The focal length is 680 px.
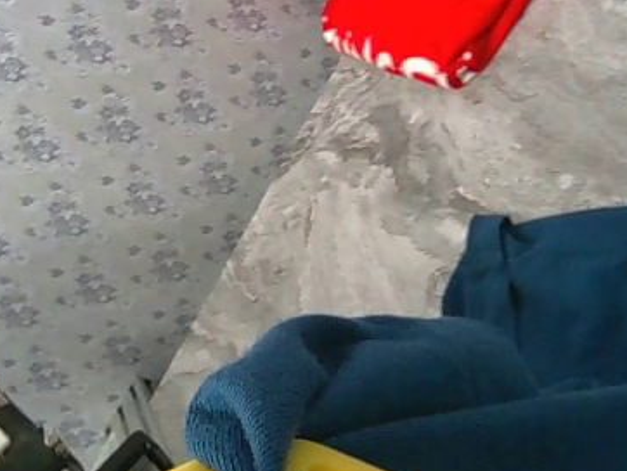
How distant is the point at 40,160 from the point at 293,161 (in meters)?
0.262

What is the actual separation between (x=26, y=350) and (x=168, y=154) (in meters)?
0.268

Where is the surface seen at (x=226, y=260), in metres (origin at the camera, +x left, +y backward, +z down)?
(0.105, -0.801, 0.030)

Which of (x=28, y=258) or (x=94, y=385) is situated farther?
(x=94, y=385)

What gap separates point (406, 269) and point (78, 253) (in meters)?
0.396

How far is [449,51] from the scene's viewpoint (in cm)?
51.3

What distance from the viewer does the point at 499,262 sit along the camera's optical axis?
1.329 feet

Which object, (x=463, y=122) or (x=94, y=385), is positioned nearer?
(x=463, y=122)

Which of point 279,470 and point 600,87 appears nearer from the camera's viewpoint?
point 279,470

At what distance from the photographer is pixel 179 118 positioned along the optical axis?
28.64 inches

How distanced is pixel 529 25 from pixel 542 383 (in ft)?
0.884

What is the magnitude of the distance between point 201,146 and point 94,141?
118 mm

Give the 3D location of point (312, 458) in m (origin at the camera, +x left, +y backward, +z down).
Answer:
(0.000, -0.086, 0.028)

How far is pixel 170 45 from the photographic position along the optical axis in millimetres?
701

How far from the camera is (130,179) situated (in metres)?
0.723

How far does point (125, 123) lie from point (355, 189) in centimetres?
27.5

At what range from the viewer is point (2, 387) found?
727 millimetres

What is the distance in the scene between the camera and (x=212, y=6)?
27.88 inches

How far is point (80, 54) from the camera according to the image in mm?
665

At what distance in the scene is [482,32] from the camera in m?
0.508

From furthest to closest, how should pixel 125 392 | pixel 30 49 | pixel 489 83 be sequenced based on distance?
pixel 125 392 → pixel 30 49 → pixel 489 83

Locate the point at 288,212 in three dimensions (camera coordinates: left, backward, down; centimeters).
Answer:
(2.6, -66.6, -2.3)

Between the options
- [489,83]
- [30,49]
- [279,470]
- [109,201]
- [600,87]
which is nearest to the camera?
[279,470]
